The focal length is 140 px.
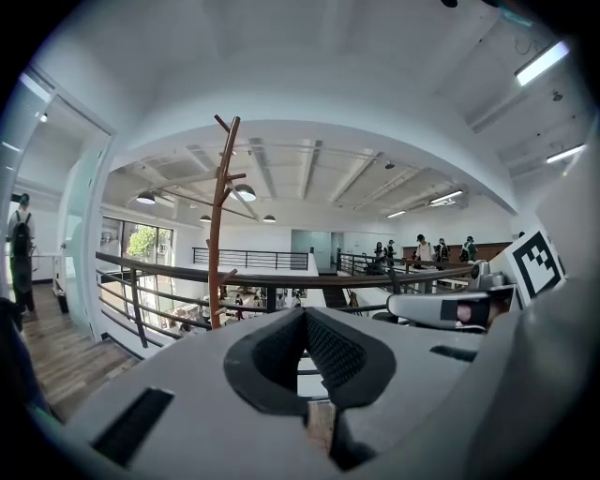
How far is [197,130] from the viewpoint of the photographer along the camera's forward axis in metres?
0.938

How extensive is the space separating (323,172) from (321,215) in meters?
2.362

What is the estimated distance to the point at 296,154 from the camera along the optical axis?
3.404 metres

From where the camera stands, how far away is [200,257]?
19.812 ft

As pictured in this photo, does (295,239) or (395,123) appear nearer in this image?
(395,123)

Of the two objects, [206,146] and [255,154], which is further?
[255,154]

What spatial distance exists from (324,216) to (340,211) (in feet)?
2.698

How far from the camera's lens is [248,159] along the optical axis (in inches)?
134.96

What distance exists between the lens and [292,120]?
972mm

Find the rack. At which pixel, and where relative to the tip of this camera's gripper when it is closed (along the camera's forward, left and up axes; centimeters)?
(215,236), offset (35.4, 32.2, 6.0)

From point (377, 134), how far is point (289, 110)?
2.671ft

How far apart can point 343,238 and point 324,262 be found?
1.451 metres

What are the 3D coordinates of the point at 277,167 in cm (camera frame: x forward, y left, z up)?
(400.3, 76.3, 217.3)

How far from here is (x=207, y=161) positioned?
3115 mm

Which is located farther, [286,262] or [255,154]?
[286,262]

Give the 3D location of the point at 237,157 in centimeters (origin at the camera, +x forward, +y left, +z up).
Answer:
(323.1, 169.3, 214.9)

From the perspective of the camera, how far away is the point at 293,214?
628.2 centimetres

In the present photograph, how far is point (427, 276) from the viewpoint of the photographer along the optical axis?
1.143 metres
